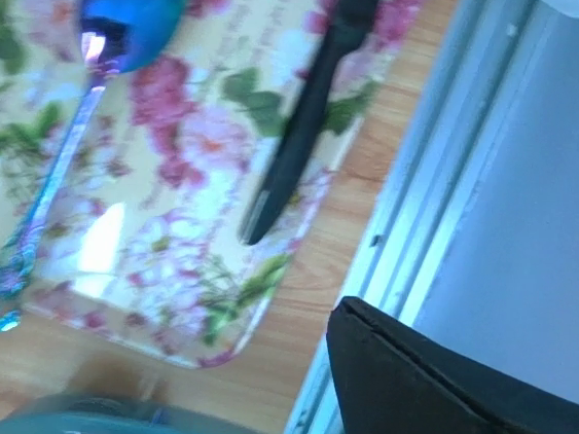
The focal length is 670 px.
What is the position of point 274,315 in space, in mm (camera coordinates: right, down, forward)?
(-9, 50, 344)

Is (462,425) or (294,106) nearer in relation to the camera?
(462,425)

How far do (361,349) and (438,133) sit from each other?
0.229 metres

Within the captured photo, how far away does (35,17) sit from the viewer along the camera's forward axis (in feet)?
0.907

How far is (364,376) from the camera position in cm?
12.8

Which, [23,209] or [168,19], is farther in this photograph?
[23,209]

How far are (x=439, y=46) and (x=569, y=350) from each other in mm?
143

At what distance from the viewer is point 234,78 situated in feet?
0.996

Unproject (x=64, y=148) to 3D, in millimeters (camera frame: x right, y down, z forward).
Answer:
(-101, -31, 285)

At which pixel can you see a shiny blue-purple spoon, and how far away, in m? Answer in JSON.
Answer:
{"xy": [97, 96], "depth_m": 0.281}

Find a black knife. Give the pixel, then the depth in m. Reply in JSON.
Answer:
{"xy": [328, 48], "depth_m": 0.308}

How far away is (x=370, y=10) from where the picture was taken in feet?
1.006

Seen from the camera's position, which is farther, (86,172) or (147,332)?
(147,332)

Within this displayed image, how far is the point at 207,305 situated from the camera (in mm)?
333

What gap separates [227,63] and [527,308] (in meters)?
0.166

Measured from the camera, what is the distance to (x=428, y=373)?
0.101 metres

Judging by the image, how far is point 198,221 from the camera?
31.9 cm

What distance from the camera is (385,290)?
357mm

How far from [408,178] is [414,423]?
24.6 centimetres
